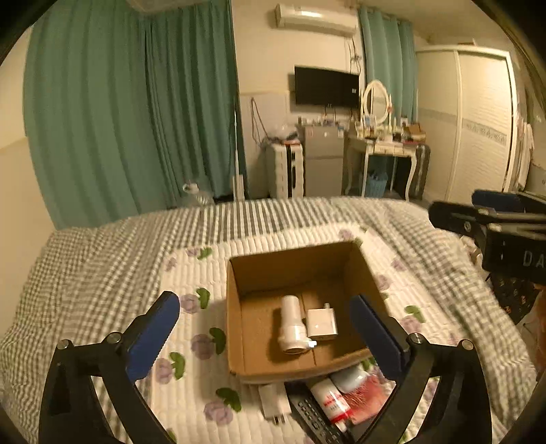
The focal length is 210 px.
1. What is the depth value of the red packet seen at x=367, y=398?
224 millimeters.
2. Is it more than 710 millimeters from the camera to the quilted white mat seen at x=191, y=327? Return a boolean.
False
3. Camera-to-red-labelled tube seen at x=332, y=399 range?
222 millimeters.
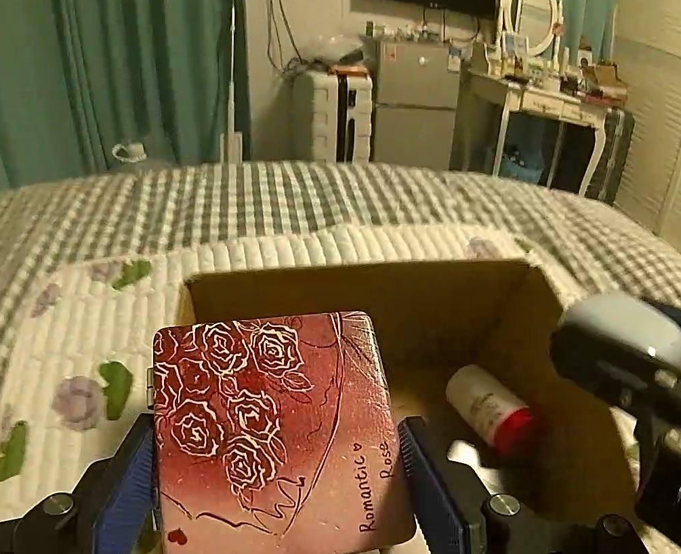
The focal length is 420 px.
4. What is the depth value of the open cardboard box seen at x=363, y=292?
242 millimeters.
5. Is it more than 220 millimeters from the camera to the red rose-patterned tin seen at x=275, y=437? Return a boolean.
False
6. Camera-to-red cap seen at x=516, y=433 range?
222 millimeters.
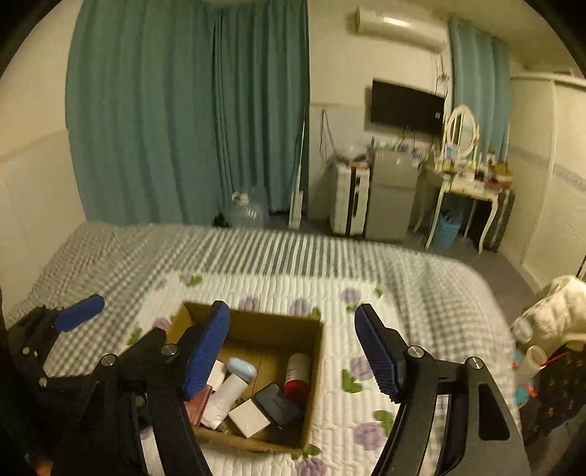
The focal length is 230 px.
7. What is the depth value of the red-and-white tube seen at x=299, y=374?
287 millimeters.
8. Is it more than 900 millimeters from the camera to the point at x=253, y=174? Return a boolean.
True
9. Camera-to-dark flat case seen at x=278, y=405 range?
263 millimeters.
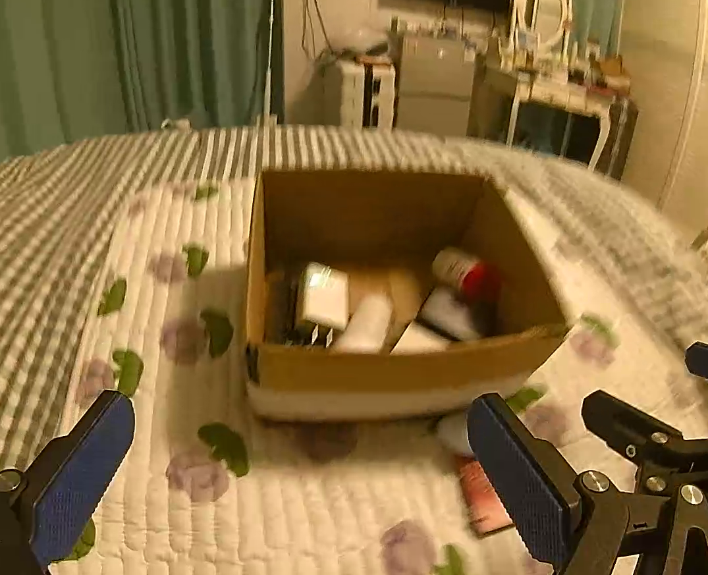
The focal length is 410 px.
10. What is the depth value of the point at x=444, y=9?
1843 millimeters.
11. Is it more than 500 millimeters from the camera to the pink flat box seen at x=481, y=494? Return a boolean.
False
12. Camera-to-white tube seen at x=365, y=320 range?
330 millimeters.
